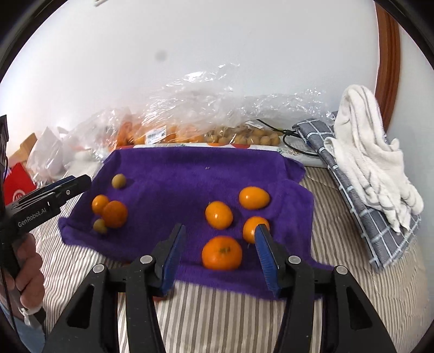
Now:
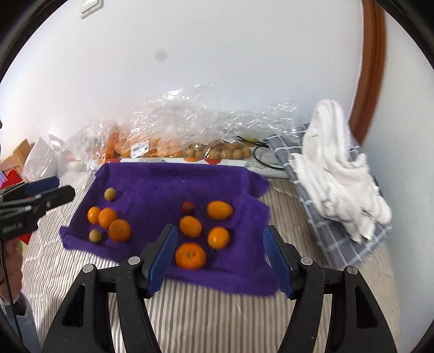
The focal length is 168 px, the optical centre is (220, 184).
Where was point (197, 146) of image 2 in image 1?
[221, 131]
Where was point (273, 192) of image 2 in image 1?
[308, 181]
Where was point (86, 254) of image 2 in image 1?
[87, 250]
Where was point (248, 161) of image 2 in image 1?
[280, 147]
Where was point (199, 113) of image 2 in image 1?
[222, 97]
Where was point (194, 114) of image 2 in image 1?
[217, 98]
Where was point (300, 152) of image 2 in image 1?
[334, 137]
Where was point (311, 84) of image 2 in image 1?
[335, 73]
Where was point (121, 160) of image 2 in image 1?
[134, 146]
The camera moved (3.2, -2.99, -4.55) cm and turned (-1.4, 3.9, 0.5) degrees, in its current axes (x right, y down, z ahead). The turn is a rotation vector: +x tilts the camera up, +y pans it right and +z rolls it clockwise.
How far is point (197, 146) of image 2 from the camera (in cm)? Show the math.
Match in image 1: (221, 131)
Lens distortion: small
Without the rotation = (221, 131) rotated by (1.4, -3.9, -0.5) degrees = (209, 126)
Shift in y = 126 - 146 = -20 px
Pixels from centre = 126 - 184 = -58 px
Depth = (focal length × move down - pixels from centre × move ahead) / shift = (168 × (-2.99) - (-58) × (-4.55)) / (-20) = (-502.32 - 263.9) / (-20) = -766.22 / (-20) = 38.3 cm
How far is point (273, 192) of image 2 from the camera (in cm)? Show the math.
Match in image 1: (308, 181)
Lens distortion: too large to triangulate
Estimated depth ≈ 32.7 cm
